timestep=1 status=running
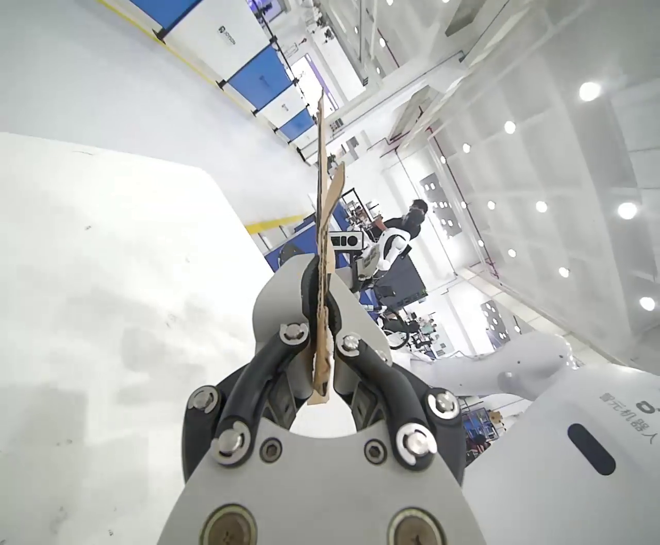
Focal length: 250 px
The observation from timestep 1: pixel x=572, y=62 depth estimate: 2.9 m
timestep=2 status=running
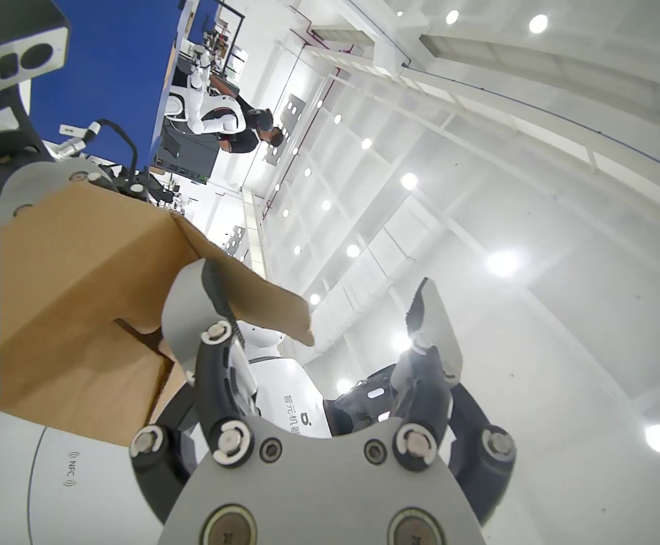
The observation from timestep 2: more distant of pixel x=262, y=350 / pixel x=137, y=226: pixel x=262, y=350
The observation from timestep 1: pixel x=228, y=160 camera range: 2.8 m
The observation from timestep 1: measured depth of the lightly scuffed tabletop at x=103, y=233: 0.3 m
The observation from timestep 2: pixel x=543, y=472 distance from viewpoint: 2.1 m
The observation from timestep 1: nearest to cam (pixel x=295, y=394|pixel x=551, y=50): pixel x=295, y=394
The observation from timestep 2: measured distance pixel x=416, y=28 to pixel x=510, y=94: 2.7 m
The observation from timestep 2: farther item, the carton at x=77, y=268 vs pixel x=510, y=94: pixel x=510, y=94
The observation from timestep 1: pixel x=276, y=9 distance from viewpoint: 4.8 m
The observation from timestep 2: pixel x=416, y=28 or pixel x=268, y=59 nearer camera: pixel x=416, y=28
